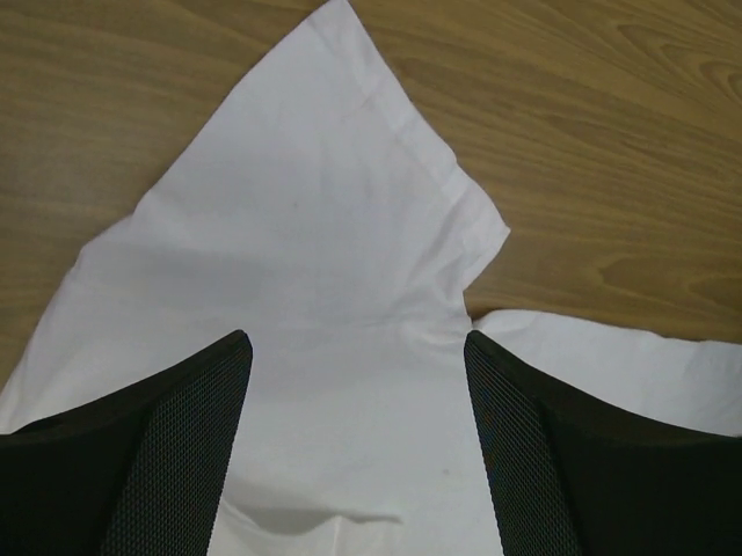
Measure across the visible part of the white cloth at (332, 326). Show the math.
Actual span ≈ 27.2 cm
Endpoints: (214, 529), (441, 141)
Span in pixels = √((441 − 214)² + (529 − 141)²) = 450 px
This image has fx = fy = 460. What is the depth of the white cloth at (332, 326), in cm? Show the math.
Distance from the camera = focal length × actual span ÷ span in pixels = 460 × 27.2 ÷ 450 = 27.8 cm
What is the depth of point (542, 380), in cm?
9.9
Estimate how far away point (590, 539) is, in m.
0.068
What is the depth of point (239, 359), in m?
0.138
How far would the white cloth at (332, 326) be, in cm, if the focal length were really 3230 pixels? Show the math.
Distance from the camera = focal length × actual span ÷ span in pixels = 3230 × 27.2 ÷ 450 = 195.2 cm
